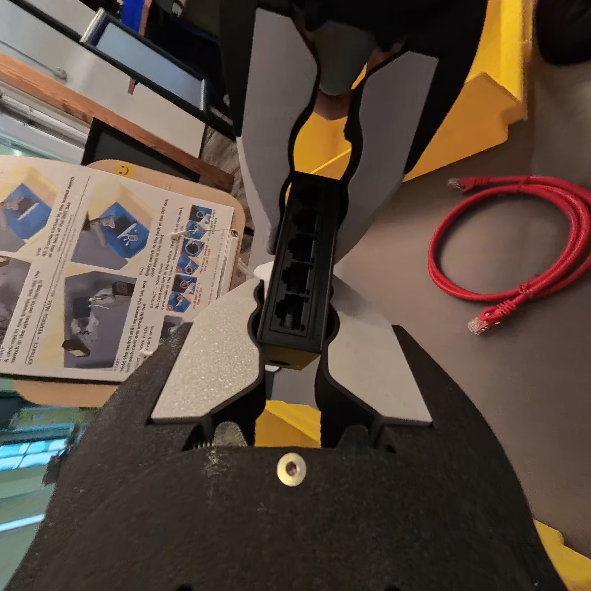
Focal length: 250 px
Prompt: What's the camera depth reading for the black switch at x=300, y=278? A rough figure will do.
Response: 0.10 m

Prompt: Between the yellow bin at x=473, y=112 and the instruction sheet at x=112, y=271, which is at greater depth?
Response: The instruction sheet

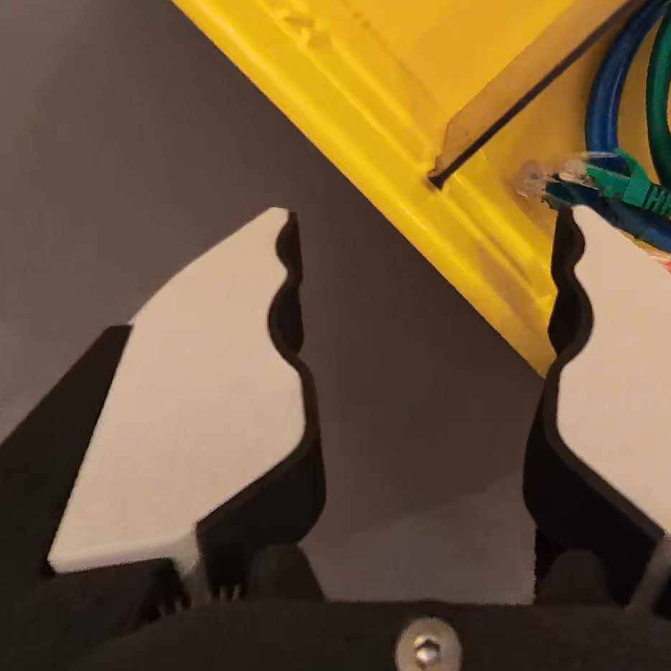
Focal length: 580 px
Prompt: What's the camera depth reading for the point at x=275, y=120? A rough figure will do.
Response: 0.21 m

Prompt: Between the point at x=562, y=541 and the point at x=22, y=111, which is at greater depth?
Response: The point at x=22, y=111

